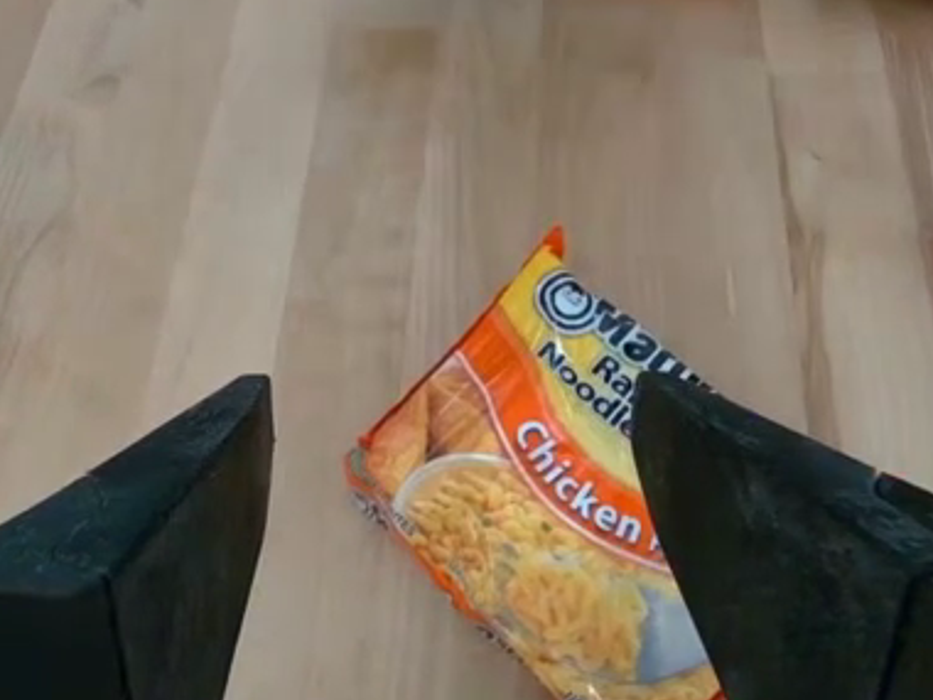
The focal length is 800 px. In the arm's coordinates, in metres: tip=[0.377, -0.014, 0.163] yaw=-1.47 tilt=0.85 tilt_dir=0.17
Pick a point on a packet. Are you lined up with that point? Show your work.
Packet: at (492, 470)
Spot straight below the gripper: (463, 562)
Offset right in the image ~ 0.010 m
Offset up in the image ~ 0.025 m
Image right, in the arm's axes = (cos(yaw), sin(yaw)) = (cos(-1.47), sin(-1.47)) = (0.101, -0.995)
Image up, in the arm's axes = (-sin(yaw), cos(yaw)) = (0.995, 0.101)
Move = offset right * image right + offset up * image up = 0.010 * (0.101, -0.995) + 0.025 * (0.995, 0.101) = (0.026, -0.007) m
Goal = tip + move = (0.377, -0.014) + (0.026, -0.007) = (0.403, -0.021) m
Distance to move = sqrt(0.026**2 + (-0.007)**2) = 0.027 m
Lined up (within 0.02 m)? 0.027 >= 0.02, so no
